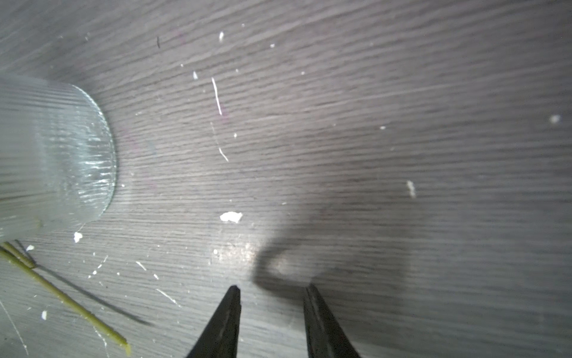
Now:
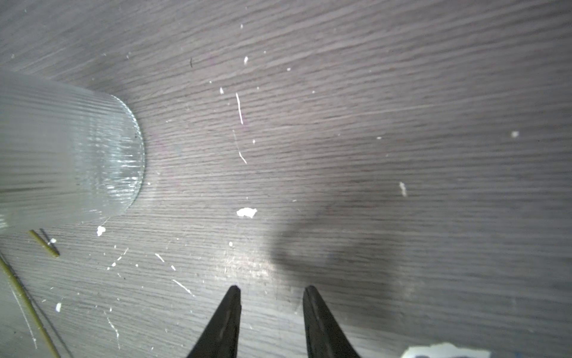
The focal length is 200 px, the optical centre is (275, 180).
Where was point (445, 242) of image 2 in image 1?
[461, 251]
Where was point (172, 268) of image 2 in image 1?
[155, 276]
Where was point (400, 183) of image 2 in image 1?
[408, 181]
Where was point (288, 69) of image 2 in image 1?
[271, 45]
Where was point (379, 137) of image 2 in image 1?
[383, 126]
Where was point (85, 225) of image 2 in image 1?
[61, 232]
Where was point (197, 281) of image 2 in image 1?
[182, 291]
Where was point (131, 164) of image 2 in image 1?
[101, 165]
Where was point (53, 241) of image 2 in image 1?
[30, 248]
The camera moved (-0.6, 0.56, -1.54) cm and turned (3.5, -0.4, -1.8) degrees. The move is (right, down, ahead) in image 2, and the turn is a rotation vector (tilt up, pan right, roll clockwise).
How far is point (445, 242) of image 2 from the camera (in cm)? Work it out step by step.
Same point in image 1: (461, 251)
Lens distortion: small
Corrected for the turn = (461, 251) rotated by (-3.5, 0.4, 1.8) degrees = (466, 272)
Disparity in y = 272 - 242 = 30 px
Pixels from centre = 272 - 180 = 92 px
Depth = (focal length * move down - pixels from centre * move ahead) / disparity = (200 * 0.56 - 92 * (-1.54)) / 30 = (112 - (-141.68)) / 30 = 253.68 / 30 = 8.5 cm
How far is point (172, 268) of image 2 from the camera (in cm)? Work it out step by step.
Same point in image 1: (155, 276)
Lens distortion: small, but non-square pixels can throw off triangulation
Depth by eye: about 14.1 cm
